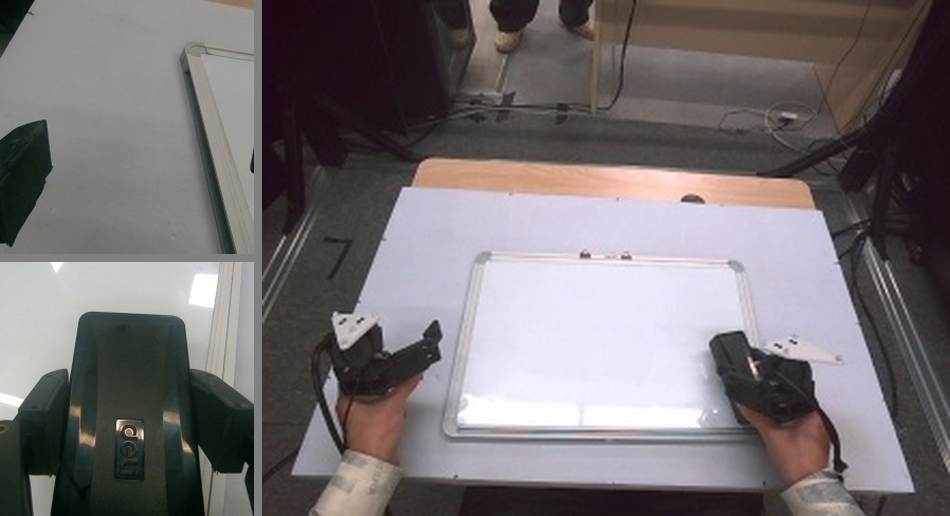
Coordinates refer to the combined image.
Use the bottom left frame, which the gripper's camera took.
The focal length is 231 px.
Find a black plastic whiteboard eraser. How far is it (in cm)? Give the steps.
Location: (127, 421)
Edge pixels: (70, 413), (192, 413)
Span in the image = 192 − 70 = 122 px
True span ≈ 4.4 cm
Distance = focal length × true span ÷ span in the image = 231 × 4.4 ÷ 122 = 8.3 cm
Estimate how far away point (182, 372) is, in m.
0.091
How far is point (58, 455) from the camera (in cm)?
7.8
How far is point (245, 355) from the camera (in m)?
0.159
